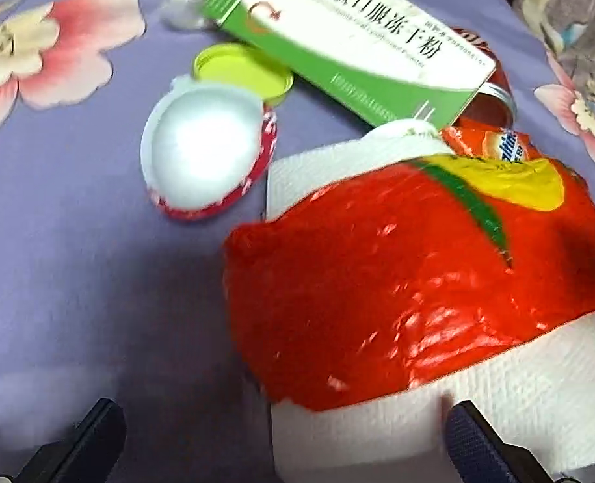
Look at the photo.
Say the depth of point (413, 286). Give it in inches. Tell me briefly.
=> Close to 4.2 in.
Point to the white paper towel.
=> (522, 400)
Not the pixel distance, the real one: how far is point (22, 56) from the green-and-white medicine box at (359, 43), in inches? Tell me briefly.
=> About 7.8 in.
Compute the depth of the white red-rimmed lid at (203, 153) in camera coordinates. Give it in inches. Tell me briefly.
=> Somewhere near 6.3 in.
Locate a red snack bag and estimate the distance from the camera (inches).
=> (411, 277), 4.3 in
